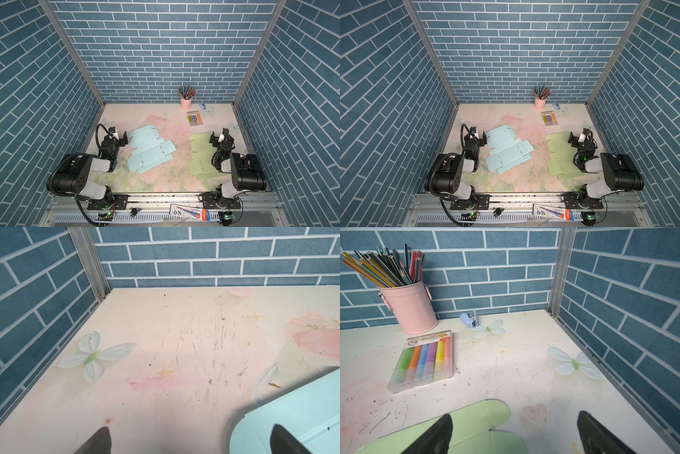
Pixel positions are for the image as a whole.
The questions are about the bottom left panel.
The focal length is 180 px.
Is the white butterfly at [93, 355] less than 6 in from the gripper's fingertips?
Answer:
Nope.
